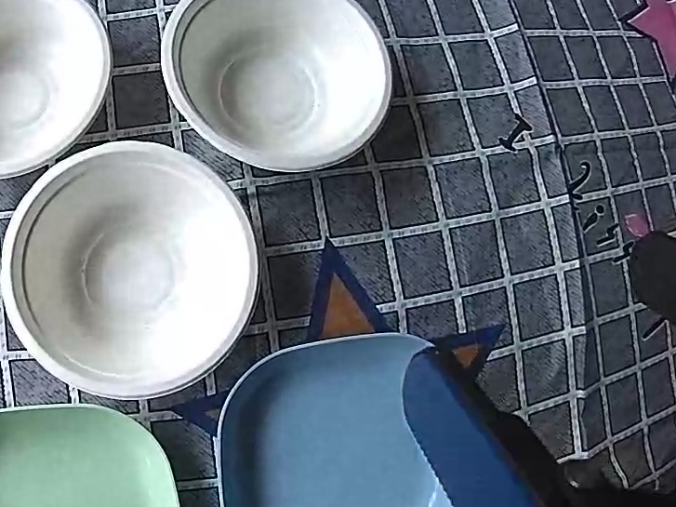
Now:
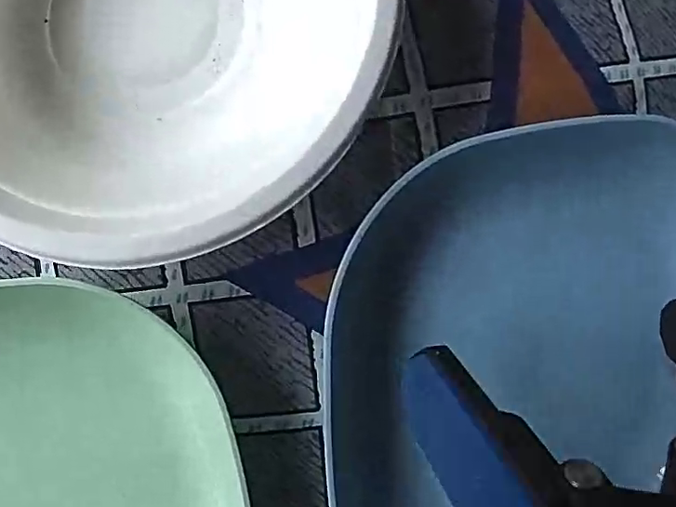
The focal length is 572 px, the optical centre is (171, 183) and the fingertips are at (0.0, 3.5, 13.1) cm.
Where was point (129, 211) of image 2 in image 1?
[125, 373]
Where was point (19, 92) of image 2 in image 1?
[68, 306]
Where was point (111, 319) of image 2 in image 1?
[114, 427]
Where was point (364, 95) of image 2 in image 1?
[237, 329]
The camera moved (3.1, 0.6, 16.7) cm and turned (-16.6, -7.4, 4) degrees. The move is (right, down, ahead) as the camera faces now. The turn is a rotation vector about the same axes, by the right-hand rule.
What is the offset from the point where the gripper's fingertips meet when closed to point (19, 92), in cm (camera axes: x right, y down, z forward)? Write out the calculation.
Same point in image 1: (68, 306)
Lens distortion: small
Without the rotation = (68, 306) rotated by (16.6, 7.4, -4) degrees = (147, 142)
Shift in x = 147 - 19 = 128 px
Pixels from centre = 147 - 171 = -24 px
Depth = (focal length * move right - pixels from centre * move ahead) / shift = (572 * 3.1 - (-24) * 16.7) / 128 = (1773.2 - (-400.8)) / 128 = 2174 / 128 = 17.0 cm
Right of the camera = (x - centre x) * depth / focal length = (19 - 171) * 17.0 / 572 = -4.5 cm
Down from the camera = (y - centre y) * depth / focal length = (92 - 183) * 17.0 / 572 = -2.7 cm
Offset = (right, down, depth) - fingertips = (-4.5, -2.7, 17.0) - (0.0, 3.5, 13.1) = (-4.5, -6.2, 3.9) cm
Is that point where the fingertips would close? no
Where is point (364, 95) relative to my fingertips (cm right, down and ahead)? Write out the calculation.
Same point in image 1: (237, 329)
Lens distortion: too large to triangulate
Depth by eye ~ 11.4 cm
Right of the camera ~ 4.0 cm
Down from the camera ~ -1.8 cm
Offset = (right, down, depth) - fingertips = (4.0, -1.8, 11.4) - (0.0, 3.5, 13.1) = (4.0, -5.3, -1.7) cm
Is that point where the fingertips would close? no
